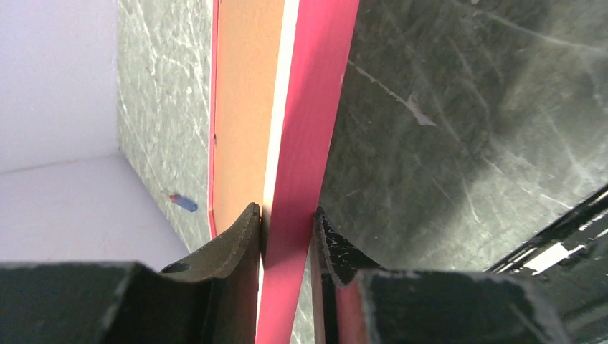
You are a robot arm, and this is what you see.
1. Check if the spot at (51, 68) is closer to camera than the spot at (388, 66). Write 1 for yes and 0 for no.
0
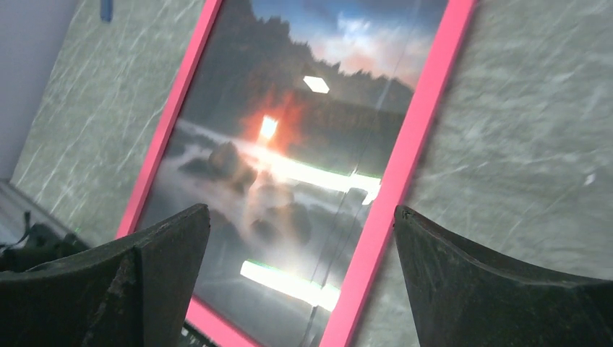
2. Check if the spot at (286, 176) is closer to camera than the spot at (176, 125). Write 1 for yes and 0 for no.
1
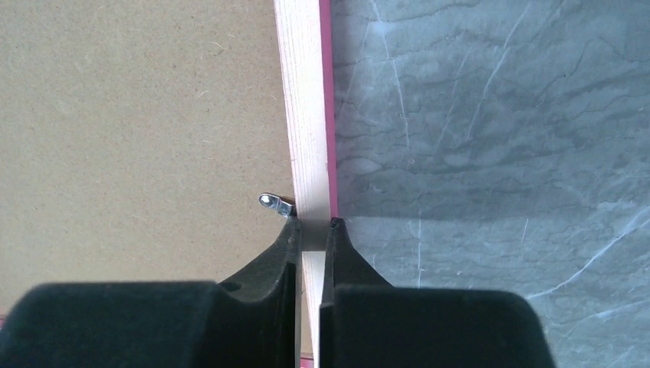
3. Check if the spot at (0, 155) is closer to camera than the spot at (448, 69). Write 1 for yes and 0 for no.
0
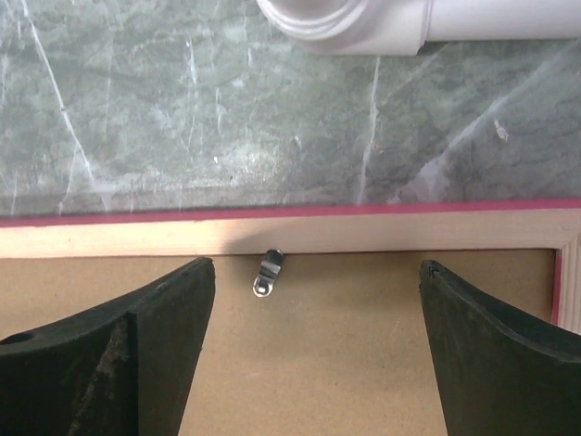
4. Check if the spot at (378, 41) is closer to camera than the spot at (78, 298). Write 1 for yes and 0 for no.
1
